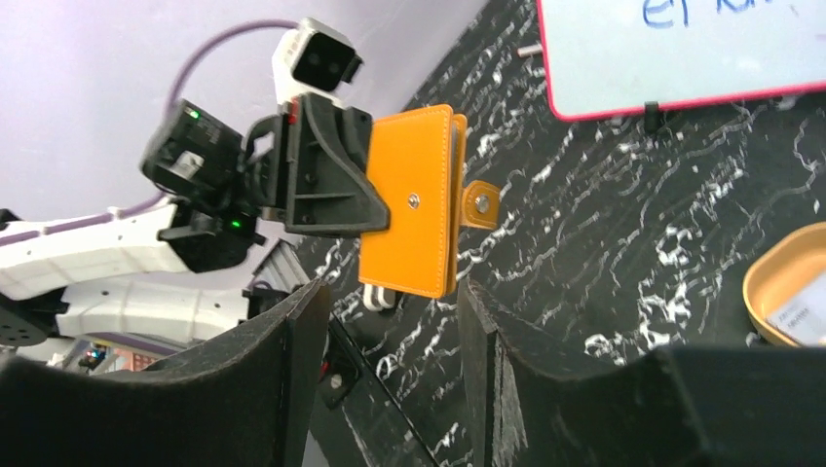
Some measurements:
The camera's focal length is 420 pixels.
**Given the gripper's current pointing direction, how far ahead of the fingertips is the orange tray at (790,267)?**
about 108 mm

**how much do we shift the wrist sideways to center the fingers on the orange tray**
307 mm to the right

